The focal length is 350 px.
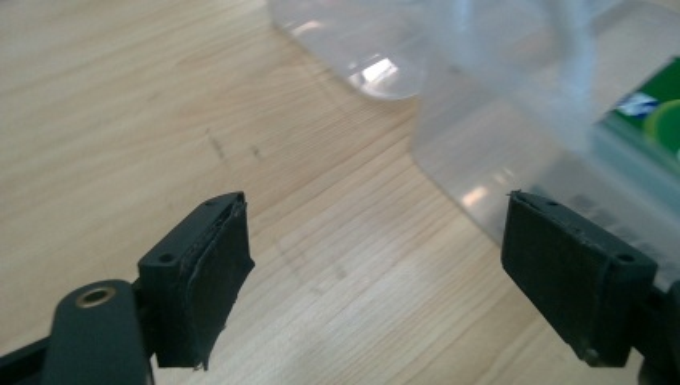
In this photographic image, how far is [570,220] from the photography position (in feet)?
0.257

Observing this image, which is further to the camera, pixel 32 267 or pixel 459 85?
pixel 32 267

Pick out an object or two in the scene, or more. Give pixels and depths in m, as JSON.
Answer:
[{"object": "green packet", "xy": [650, 116], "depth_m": 0.143}, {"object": "box wall", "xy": [514, 137], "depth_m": 0.153}]

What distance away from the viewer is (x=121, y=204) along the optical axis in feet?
0.701

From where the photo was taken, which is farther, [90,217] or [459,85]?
[90,217]

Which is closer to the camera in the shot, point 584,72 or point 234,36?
point 584,72

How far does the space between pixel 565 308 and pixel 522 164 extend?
9.5 cm

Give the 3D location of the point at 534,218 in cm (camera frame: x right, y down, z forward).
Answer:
(4.7, 0.6, 8.4)

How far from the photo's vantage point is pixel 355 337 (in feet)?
0.574

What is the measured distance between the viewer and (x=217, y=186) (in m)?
0.220

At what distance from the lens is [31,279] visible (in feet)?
0.621

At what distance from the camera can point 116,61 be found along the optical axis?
11.07 inches

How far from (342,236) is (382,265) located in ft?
0.093

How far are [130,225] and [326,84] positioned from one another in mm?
166

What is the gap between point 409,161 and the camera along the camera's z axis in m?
0.230

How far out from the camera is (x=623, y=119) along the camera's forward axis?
5.67 inches

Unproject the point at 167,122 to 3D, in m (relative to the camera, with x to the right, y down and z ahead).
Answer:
(-0.123, -0.050, 0.247)
